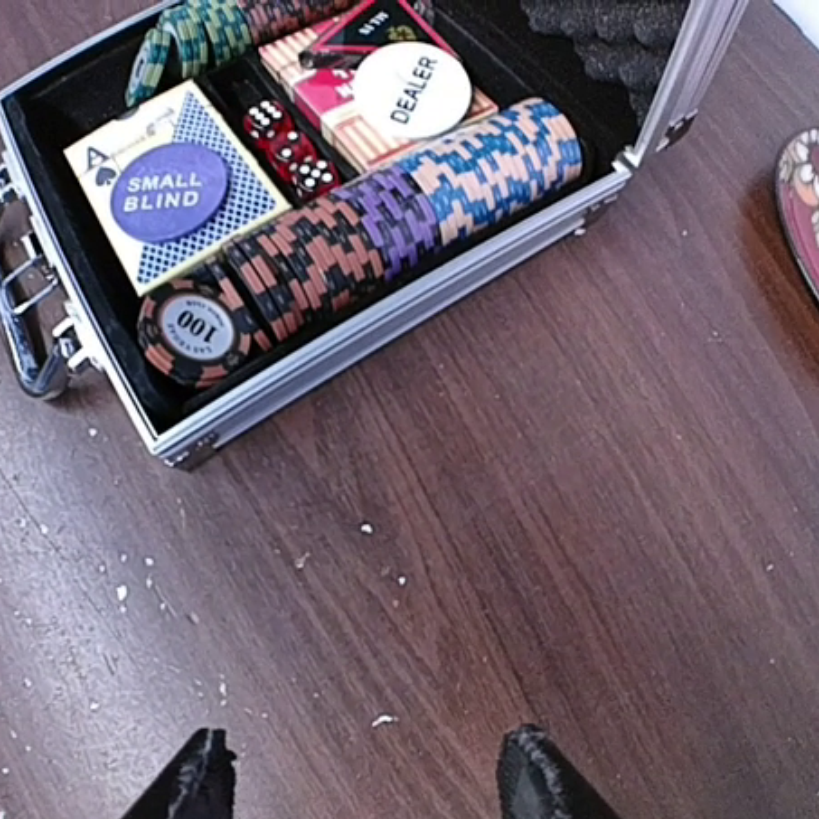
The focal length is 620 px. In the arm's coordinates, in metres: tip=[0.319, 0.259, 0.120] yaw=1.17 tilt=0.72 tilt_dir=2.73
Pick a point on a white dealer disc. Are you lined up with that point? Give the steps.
White dealer disc: pixel (411, 85)
Going straight down, the gripper lands at: (364, 686)
Error right in the picture ≈ 0.022 m
Error up in the picture ≈ 0.219 m
Picture right, in the arm's axes = (cos(yaw), sin(yaw)) = (cos(1.17), sin(1.17)) = (0.390, 0.921)
Picture up, in the arm's axes = (-sin(yaw), cos(yaw)) = (-0.921, 0.390)
Move = error right × picture right + error up × picture up = 0.022 × (0.390, 0.921) + 0.219 × (-0.921, 0.390) = (-0.193, 0.106) m
New position = tip + move = (0.319, 0.259) + (-0.193, 0.106) = (0.126, 0.365) m
Length of the move = √((-0.193)² + 0.106²) = 0.220 m
Lined up (within 0.02 m)? 0.220 ≥ 0.02, so no
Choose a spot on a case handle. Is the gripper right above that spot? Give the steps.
Case handle: pixel (46, 375)
Going straight down, the gripper lands at: (364, 686)
Error right in the picture ≈ -0.115 m
Error up in the picture ≈ 0.107 m
Picture right, in the arm's axes = (cos(yaw), sin(yaw)) = (cos(1.17), sin(1.17)) = (0.390, 0.921)
Picture up, in the arm's axes = (-sin(yaw), cos(yaw)) = (-0.921, 0.390)
Move = error right × picture right + error up × picture up = -0.115 × (0.390, 0.921) + 0.107 × (-0.921, 0.390) = (-0.143, -0.064) m
New position = tip + move = (0.319, 0.259) + (-0.143, -0.064) = (0.176, 0.195) m
Length of the move = √((-0.143)² + (-0.064)²) = 0.157 m
Lined up (within 0.02 m)? 0.157 ≥ 0.02, so no
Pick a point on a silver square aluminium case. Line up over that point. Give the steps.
Silver square aluminium case: pixel (78, 348)
Going straight down, the gripper lands at: (364, 686)
Error right in the picture ≈ -0.099 m
Error up in the picture ≈ 0.113 m
Picture right, in the arm's axes = (cos(yaw), sin(yaw)) = (cos(1.17), sin(1.17)) = (0.390, 0.921)
Picture up, in the arm's axes = (-sin(yaw), cos(yaw)) = (-0.921, 0.390)
Move = error right × picture right + error up × picture up = -0.099 × (0.390, 0.921) + 0.113 × (-0.921, 0.390) = (-0.143, -0.047) m
New position = tip + move = (0.319, 0.259) + (-0.143, -0.047) = (0.176, 0.212) m
Length of the move = √((-0.143)² + (-0.047)²) = 0.151 m
Lined up to begin with (within 0.02 m)? 0.151 ≥ 0.02, so no
